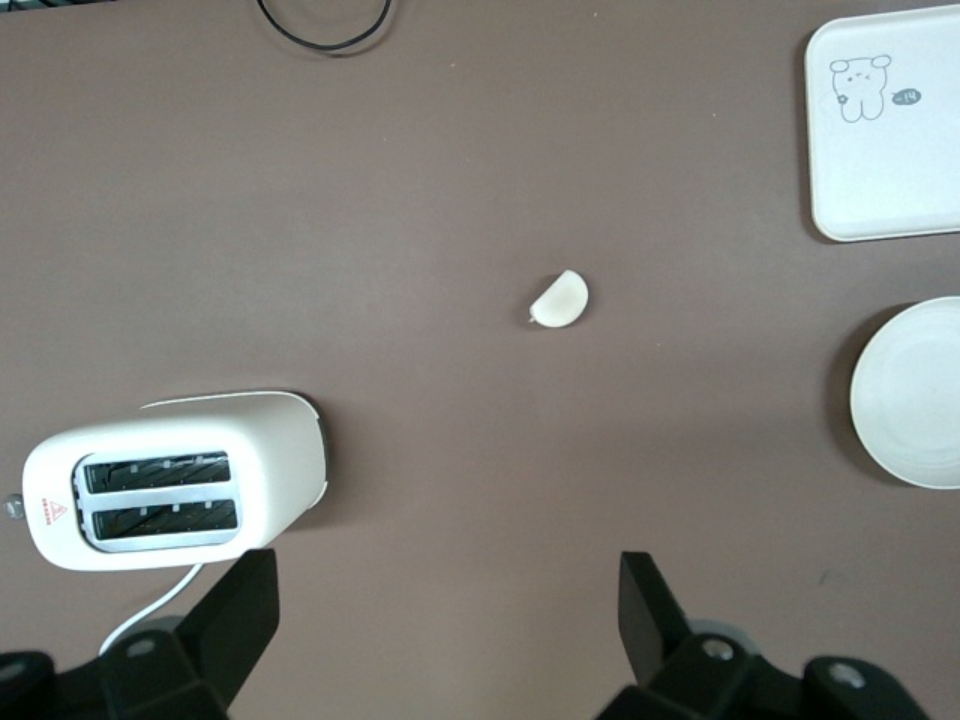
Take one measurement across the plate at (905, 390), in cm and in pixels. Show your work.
True span ≈ 17.7 cm
Edges: (905, 311), (905, 480)
Span in pixels = 480 − 311 = 169 px
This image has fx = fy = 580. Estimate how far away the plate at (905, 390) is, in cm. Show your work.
Depth = focal length × true span / span in pixels = 580 × 17.7 / 169 = 60.7 cm
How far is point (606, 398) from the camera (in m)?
0.62
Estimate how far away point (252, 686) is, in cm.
66.6
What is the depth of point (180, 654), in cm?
10.3
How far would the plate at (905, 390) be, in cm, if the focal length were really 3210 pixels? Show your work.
Depth = focal length × true span / span in pixels = 3210 × 17.7 / 169 = 336.2 cm
